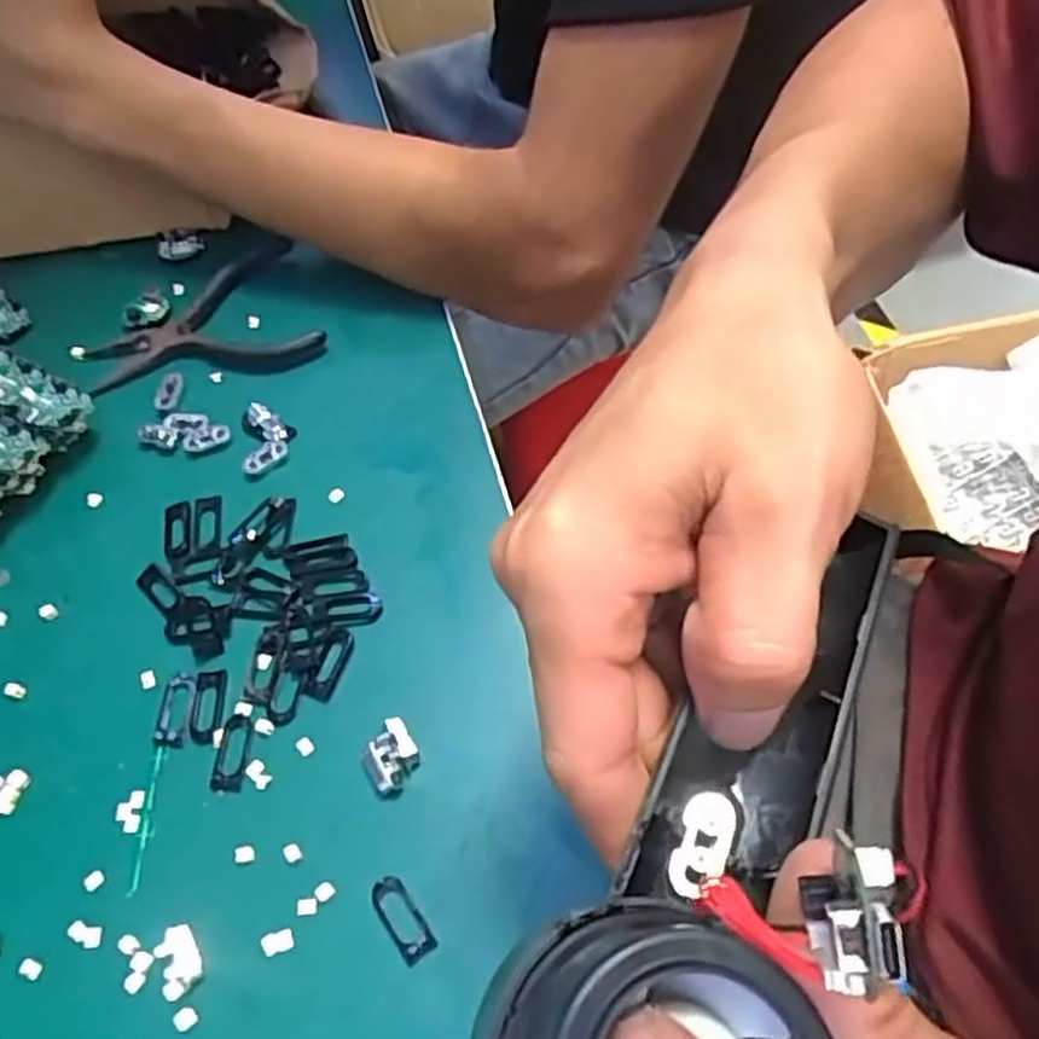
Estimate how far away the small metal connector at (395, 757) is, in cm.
31.4
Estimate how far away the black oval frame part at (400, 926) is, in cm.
28.7
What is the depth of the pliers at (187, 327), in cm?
44.1
